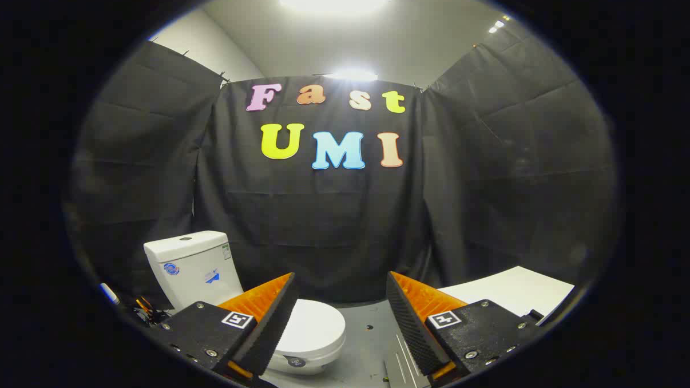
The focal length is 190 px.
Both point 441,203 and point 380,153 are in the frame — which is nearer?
point 441,203

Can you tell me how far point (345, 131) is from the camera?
4.237 ft

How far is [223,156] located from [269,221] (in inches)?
25.82

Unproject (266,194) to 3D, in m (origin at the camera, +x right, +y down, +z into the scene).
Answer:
(-0.513, 0.005, 1.158)

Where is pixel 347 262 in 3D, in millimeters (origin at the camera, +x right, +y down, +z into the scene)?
(15, 506, 1127)

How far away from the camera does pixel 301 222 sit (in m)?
1.14

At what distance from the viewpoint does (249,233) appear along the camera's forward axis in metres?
1.11

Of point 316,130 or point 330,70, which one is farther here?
point 330,70

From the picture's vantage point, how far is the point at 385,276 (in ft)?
3.75

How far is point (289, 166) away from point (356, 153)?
46.1 cm

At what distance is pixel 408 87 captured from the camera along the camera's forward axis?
1.42 metres

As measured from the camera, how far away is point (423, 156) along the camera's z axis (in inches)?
47.45

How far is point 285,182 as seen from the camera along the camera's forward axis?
3.887 ft

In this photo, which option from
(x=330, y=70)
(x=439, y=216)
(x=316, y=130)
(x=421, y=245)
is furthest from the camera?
(x=330, y=70)

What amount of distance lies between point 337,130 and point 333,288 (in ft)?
4.11

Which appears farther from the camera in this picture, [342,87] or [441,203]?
[342,87]

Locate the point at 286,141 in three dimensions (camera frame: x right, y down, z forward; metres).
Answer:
(-0.421, -0.432, 1.255)

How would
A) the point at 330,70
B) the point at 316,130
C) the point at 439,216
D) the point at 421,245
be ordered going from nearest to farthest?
the point at 439,216 < the point at 421,245 < the point at 316,130 < the point at 330,70

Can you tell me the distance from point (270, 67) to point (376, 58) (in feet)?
6.09

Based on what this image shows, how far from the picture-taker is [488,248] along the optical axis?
2.005 feet

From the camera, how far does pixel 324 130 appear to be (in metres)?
1.28

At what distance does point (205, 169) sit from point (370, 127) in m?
1.29

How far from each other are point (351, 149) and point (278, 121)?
62.7 centimetres
